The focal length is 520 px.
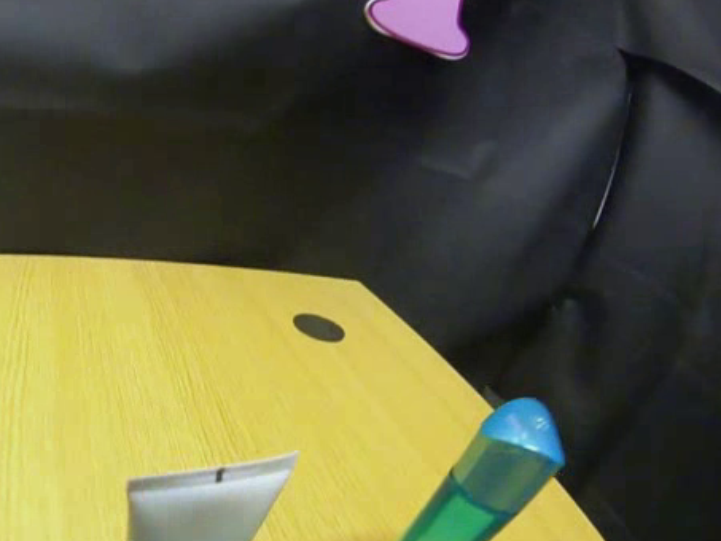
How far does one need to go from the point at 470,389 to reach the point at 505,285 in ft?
1.162

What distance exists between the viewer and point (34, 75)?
36.5 cm

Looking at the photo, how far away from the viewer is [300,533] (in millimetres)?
236

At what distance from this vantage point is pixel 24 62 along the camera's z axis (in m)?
0.355

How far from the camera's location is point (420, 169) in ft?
2.066

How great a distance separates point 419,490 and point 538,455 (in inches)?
6.94

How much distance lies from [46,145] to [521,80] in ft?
1.992

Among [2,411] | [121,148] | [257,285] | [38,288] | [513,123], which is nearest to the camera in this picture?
[2,411]

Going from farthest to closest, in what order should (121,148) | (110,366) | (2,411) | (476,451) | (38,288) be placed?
(121,148) > (38,288) > (110,366) > (2,411) > (476,451)

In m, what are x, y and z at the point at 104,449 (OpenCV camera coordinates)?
(-0.140, 0.112, 0.237)

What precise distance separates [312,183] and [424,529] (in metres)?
0.453

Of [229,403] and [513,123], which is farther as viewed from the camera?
[513,123]

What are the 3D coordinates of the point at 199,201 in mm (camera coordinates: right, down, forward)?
(-162, -86, 512)

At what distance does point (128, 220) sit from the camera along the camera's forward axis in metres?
0.479

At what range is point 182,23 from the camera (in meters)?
0.421

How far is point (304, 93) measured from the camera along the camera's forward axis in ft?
1.695

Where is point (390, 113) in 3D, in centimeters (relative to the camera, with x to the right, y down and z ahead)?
(5.0, -20.9, 57.6)

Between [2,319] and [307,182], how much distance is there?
14.24 inches

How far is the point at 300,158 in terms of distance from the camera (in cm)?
54.7

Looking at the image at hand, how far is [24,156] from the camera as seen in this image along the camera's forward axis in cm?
39.2

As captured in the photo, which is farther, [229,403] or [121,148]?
[121,148]

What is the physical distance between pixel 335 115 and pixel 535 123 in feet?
1.087

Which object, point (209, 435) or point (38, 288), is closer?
point (209, 435)
